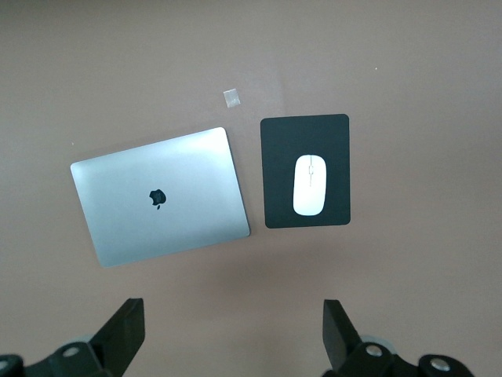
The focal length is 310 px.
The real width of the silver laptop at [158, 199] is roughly 20.8 cm.
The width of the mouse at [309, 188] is 6.0 cm.
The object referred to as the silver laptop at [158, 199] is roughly 30.0 cm long.
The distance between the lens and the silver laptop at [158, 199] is 57.1 cm.
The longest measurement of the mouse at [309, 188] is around 11.4 cm.
